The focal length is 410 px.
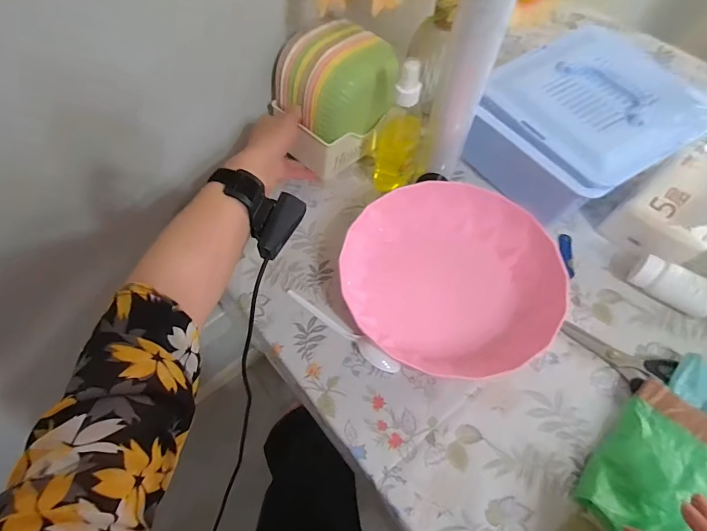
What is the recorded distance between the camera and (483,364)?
471 millimetres

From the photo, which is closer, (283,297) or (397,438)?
(397,438)

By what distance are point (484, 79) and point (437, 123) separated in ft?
0.25

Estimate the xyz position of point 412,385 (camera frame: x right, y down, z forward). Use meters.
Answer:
(0.063, 0.133, 0.470)

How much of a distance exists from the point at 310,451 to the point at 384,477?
28.3cm

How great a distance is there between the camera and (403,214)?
548 millimetres

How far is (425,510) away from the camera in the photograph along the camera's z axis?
0.41 metres

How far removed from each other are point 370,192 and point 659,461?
1.384 ft

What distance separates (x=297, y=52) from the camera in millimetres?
500

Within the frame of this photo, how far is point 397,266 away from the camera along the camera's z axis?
545 millimetres

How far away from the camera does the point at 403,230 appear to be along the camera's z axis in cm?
55.3

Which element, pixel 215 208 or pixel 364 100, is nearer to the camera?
pixel 215 208

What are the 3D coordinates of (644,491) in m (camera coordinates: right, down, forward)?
(0.260, 0.204, 0.408)

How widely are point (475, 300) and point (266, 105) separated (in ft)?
1.25

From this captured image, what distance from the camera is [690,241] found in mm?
507

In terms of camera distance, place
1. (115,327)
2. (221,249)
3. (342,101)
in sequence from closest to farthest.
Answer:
(115,327) < (221,249) < (342,101)

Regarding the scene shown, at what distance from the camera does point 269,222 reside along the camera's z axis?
0.42 meters

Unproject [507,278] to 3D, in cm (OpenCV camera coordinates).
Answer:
(18.7, 1.6, 54.0)

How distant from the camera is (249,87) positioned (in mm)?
537

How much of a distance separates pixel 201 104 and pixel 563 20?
0.65 meters

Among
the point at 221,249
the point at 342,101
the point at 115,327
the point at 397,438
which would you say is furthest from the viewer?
the point at 342,101

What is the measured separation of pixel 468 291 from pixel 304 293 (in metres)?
0.20
